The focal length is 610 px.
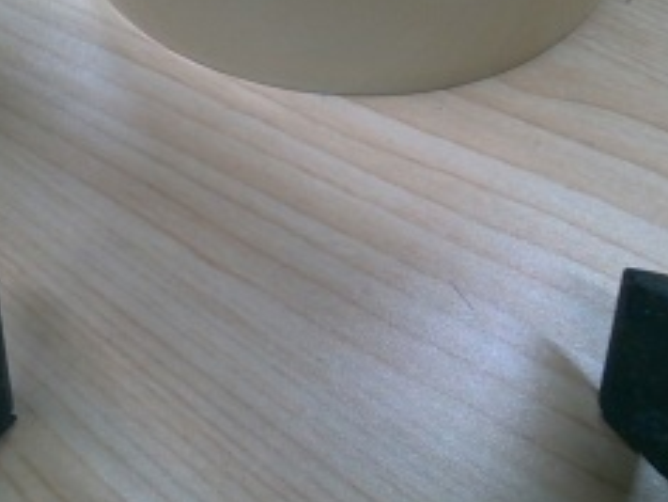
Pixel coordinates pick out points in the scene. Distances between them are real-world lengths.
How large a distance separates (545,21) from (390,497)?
92mm

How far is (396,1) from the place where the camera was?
0.11m

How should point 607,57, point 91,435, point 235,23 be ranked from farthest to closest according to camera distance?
point 607,57
point 235,23
point 91,435

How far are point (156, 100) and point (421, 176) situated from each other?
0.05 meters

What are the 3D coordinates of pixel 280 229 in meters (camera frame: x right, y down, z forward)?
(-0.010, -0.004, 0.109)

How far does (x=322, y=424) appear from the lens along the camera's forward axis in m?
0.10

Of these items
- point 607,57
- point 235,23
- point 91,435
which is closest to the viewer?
point 91,435

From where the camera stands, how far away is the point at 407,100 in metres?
0.13

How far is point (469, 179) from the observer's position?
0.12 metres

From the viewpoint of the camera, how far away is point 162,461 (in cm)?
8.9

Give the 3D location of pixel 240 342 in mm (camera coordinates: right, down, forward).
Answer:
(-15, 15, 99)

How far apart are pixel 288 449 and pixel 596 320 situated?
0.06 metres

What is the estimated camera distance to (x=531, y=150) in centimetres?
12.3

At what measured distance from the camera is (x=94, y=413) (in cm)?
9.1

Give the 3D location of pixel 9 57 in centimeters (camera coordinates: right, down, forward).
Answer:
(-6.8, -4.1, 12.0)

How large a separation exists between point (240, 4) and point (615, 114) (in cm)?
7.7

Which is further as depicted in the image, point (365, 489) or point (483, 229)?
point (483, 229)

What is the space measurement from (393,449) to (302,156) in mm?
55

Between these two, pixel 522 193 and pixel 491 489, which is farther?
pixel 522 193

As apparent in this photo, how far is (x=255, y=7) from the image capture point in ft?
0.35

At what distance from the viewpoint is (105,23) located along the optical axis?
4.99 inches
